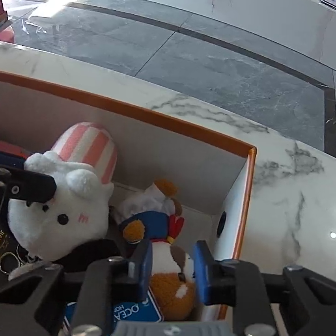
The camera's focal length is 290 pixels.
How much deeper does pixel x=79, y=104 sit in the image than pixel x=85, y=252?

2.0 inches behind.

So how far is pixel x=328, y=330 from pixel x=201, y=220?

I'd say 9.6 inches.

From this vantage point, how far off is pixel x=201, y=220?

About 11.6 inches from the camera.

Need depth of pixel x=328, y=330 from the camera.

The depth is 2.0 inches.

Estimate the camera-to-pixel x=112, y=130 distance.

10.2 inches.

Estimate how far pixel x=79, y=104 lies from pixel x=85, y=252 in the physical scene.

Roughly 5.0 inches in a straight line.

